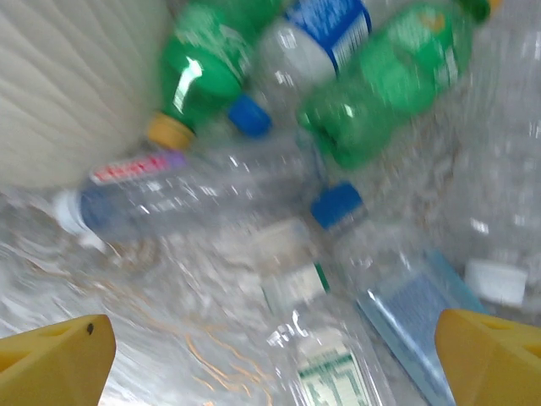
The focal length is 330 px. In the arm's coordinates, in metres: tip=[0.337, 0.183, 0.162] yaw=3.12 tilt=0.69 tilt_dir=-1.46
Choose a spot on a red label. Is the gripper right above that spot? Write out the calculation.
Red label: at (137, 168)
Spot straight below the gripper: (295, 304)
Offset right in the image ≈ -0.095 m
Offset up in the image ≈ 0.085 m
Image right, in the arm's axes = (cos(yaw), sin(yaw)) = (cos(3.12), sin(3.12)) = (-1.000, 0.022)
Image up, in the arm's axes = (-sin(yaw), cos(yaw)) = (-0.022, -1.000)
Move = offset right × image right + offset up × image up = -0.095 × (-1.000, 0.022) + 0.085 × (-0.022, -1.000) = (0.093, -0.087) m
New position = tip + move = (0.337, 0.183) + (0.093, -0.087) = (0.430, 0.096) m
Distance to move = √(0.093² + (-0.087)²) = 0.127 m
Lined up (within 0.02 m)? 0.127 ≥ 0.02, so no
